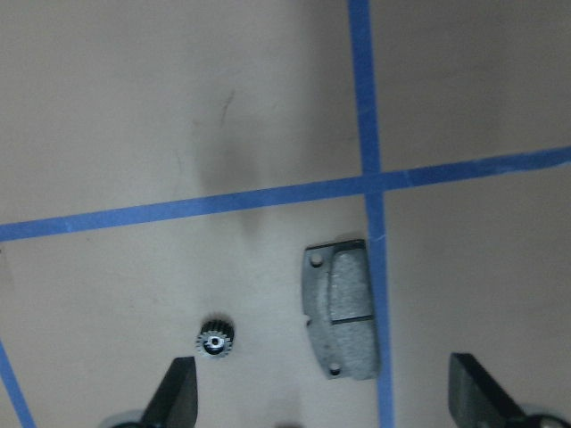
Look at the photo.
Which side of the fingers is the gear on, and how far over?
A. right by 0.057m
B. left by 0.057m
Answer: B
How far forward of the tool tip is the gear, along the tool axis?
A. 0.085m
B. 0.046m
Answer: A
